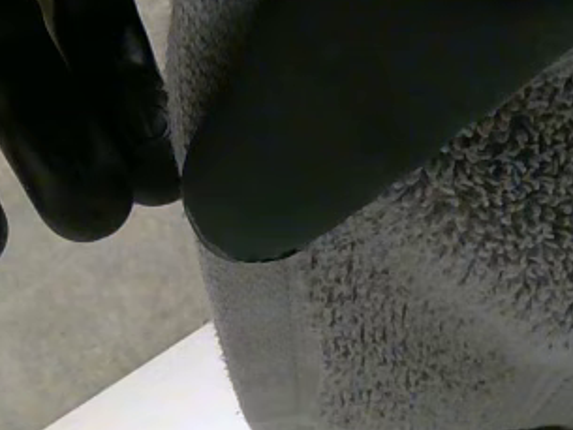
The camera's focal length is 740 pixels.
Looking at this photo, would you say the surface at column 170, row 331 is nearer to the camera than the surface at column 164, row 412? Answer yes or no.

no

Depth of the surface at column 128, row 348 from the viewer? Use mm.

679

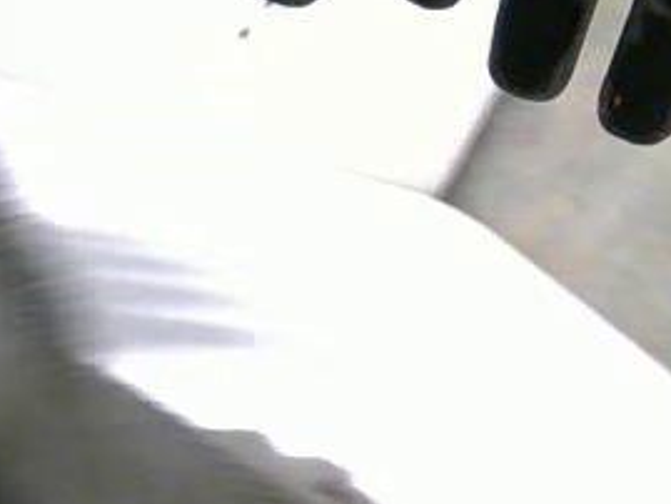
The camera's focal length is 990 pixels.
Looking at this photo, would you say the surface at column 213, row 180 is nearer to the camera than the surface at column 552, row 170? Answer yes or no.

yes

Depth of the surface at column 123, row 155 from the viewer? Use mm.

543

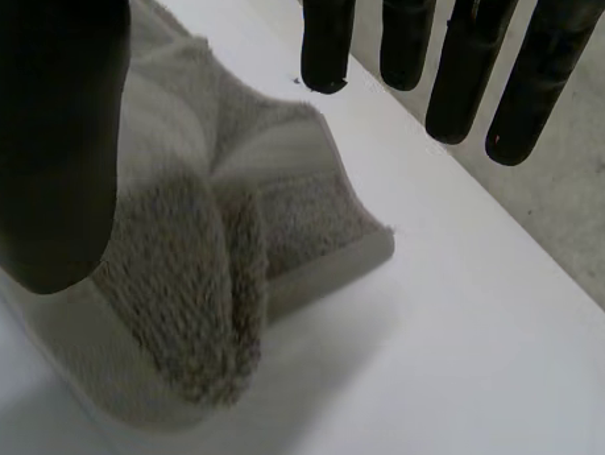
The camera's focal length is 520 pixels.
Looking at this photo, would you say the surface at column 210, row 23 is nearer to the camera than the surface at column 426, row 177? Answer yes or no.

yes

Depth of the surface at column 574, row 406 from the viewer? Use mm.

353

